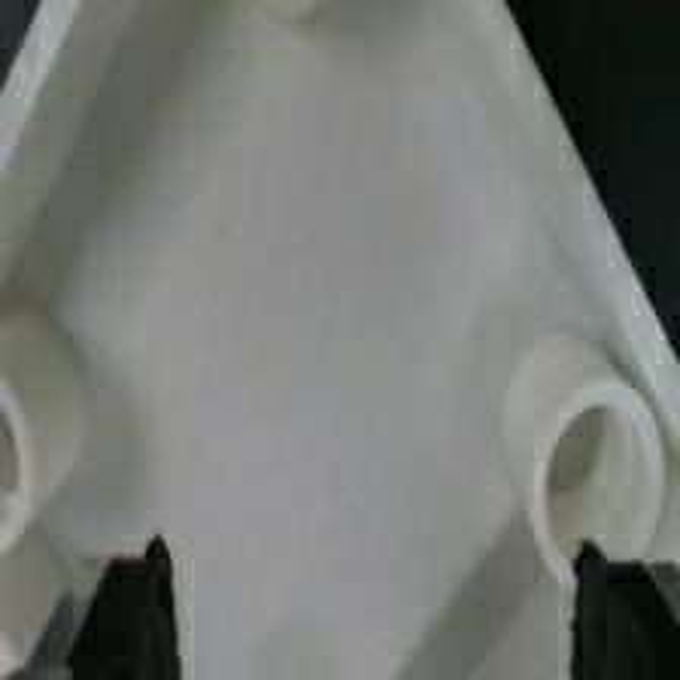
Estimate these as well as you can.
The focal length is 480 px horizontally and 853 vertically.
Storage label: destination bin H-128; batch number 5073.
Q: Distance of the bare panel at pixel [335, 335] from the lens in centimeters?
A: 14.8
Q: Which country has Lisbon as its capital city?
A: Lisbon is the capital city of Portugal.
Q: dist the bare panel at pixel [335, 335] to point [550, 138] in centimeters?
A: 6.7
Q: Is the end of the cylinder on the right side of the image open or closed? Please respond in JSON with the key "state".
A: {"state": "open"}
Q: dist point [168, 511] to point [359, 77] in centimeters?
A: 9.9
Q: Camera distance of point [359, 77] in centimeters?
A: 13.8
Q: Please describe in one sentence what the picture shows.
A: The picture shows a close view of a pale, flat plastic surface with raised edges and hollow round projections, with dark gripper fingers visible at the bottom.
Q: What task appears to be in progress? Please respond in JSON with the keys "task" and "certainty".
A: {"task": "positioning a gripper over a pale plastic part, possibly to handle or assemble it", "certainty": "low"}
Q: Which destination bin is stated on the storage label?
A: Bin H-128.
